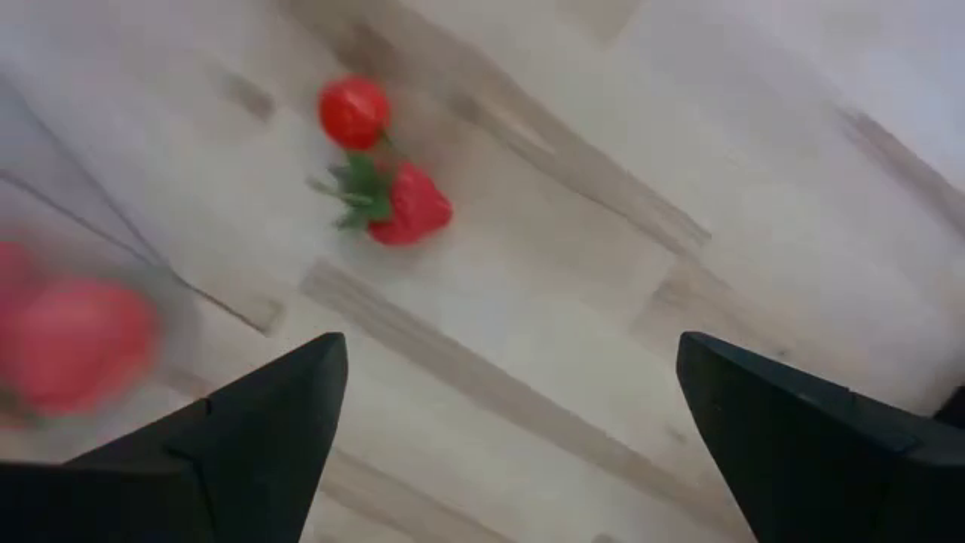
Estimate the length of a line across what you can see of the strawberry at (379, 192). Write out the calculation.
True span: about 3.8 cm
Endpoints: (354, 154), (412, 242)
Span in the image = sqrt((412 - 354)^2 + (242 - 154)^2) = 105 px
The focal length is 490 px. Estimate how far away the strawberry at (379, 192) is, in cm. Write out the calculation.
Distance from the camera = focal length * true span / span in the image = 490 * 3.8 / 105 = 17.7 cm
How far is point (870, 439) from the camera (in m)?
0.063
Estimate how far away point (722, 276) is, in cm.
21.4
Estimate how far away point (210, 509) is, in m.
0.060
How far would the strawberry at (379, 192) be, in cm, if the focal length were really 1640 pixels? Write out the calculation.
Distance from the camera = focal length * true span / span in the image = 1640 * 3.8 / 105 = 59.4 cm
